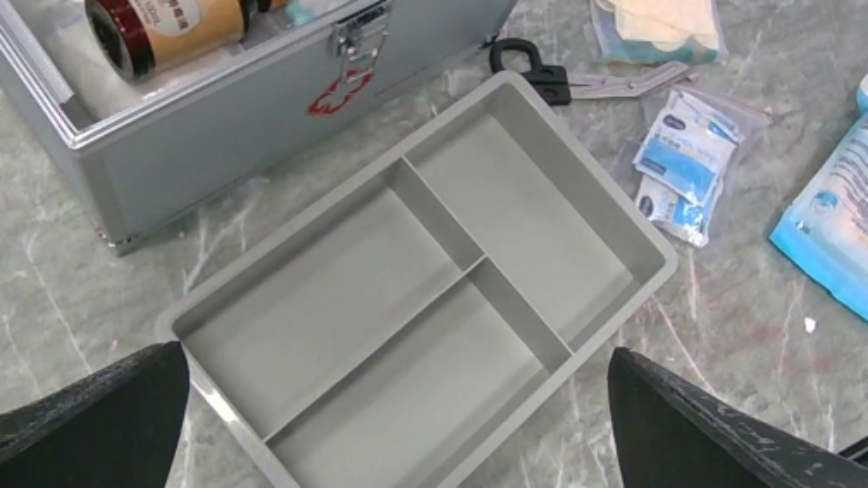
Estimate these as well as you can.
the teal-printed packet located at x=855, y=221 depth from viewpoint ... 47.2 cm
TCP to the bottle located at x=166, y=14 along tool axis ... 22.8 cm
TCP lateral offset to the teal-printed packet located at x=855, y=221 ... right: 27.8 cm
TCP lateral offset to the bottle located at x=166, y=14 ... left: 11.6 cm
